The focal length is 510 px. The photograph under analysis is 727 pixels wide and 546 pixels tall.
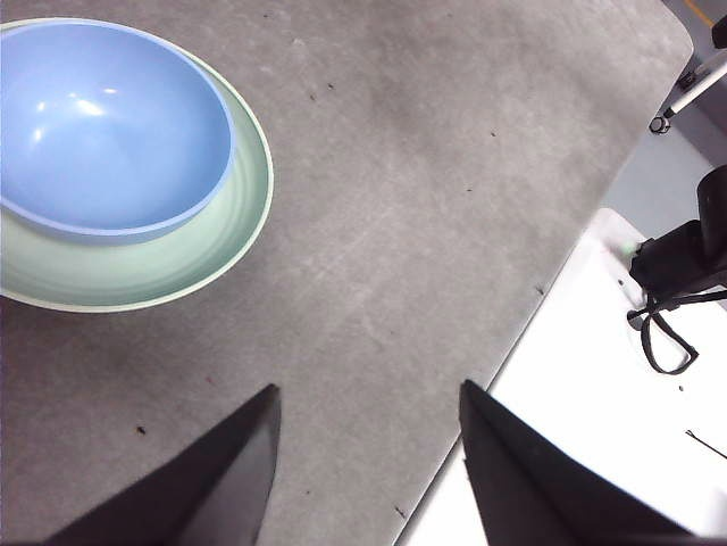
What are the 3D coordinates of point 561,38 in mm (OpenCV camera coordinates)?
(228, -283, 623)

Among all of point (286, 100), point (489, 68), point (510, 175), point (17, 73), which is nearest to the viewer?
point (17, 73)

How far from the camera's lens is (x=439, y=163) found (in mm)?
452

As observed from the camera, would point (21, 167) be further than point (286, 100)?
No

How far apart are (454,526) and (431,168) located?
10.89 inches

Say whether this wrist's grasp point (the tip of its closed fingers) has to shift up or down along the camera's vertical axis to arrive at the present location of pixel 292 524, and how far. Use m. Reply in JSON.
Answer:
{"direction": "down", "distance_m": 0.111}

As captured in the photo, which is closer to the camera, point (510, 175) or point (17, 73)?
point (17, 73)

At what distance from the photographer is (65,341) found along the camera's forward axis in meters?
0.280

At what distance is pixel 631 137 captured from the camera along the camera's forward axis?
1.965ft

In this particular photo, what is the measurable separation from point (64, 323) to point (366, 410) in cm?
18.3

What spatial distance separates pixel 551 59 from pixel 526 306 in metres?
0.327

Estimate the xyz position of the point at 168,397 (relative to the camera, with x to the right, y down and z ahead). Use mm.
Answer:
(-114, 69, 289)

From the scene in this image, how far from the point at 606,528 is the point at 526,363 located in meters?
0.350

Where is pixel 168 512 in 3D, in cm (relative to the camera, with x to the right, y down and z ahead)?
(-2.9, 3.3, 7.3)

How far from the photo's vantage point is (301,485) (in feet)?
0.986

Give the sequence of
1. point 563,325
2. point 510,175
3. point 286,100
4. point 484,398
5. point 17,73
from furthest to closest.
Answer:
point 510,175 → point 563,325 → point 286,100 → point 17,73 → point 484,398

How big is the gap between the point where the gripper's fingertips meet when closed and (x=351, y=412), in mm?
216

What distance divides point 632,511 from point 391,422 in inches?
10.89

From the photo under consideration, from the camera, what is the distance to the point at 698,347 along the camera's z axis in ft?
1.636

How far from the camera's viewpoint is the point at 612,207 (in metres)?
0.533

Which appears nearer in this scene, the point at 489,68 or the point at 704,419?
the point at 704,419

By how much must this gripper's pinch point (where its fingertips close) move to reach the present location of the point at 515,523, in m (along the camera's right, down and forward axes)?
(0.023, 0.012, -0.036)

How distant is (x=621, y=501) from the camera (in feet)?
0.241

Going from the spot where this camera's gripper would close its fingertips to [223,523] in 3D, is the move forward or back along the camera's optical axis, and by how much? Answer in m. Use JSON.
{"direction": "back", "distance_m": 0.036}

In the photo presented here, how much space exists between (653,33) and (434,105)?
1.525 feet

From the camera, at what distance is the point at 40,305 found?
0.776 ft

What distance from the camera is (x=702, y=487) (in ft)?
1.409
